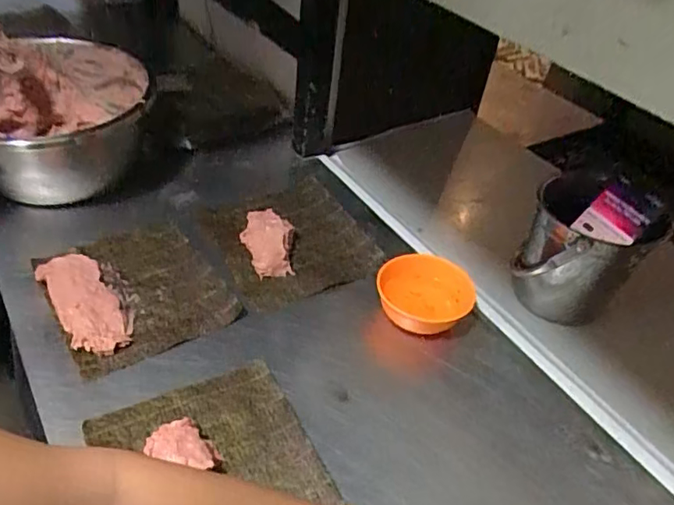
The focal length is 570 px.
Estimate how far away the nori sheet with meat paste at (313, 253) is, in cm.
73.0
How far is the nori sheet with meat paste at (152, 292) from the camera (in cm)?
66.4
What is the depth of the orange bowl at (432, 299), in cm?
63.7
